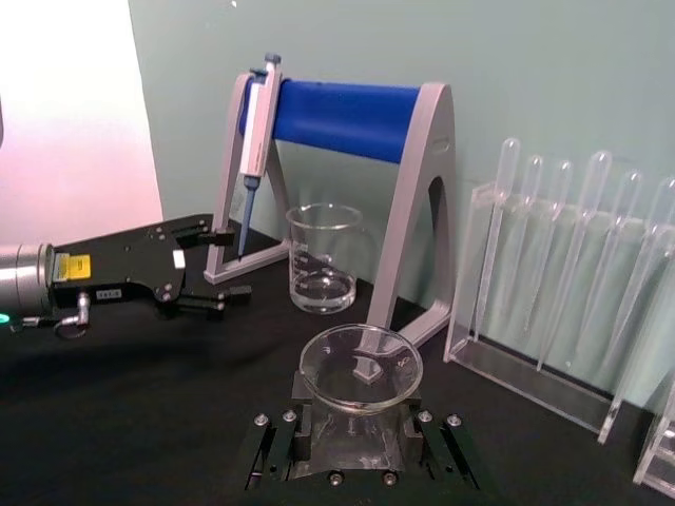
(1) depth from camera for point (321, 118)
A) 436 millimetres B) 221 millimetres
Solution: A
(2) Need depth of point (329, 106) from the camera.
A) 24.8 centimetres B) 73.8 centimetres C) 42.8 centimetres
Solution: C
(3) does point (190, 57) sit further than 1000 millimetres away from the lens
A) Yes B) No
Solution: B
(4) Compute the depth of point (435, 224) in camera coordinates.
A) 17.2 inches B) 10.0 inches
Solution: A
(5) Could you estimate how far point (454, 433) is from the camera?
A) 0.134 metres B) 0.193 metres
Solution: A
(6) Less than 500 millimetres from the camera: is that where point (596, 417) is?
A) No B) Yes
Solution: B
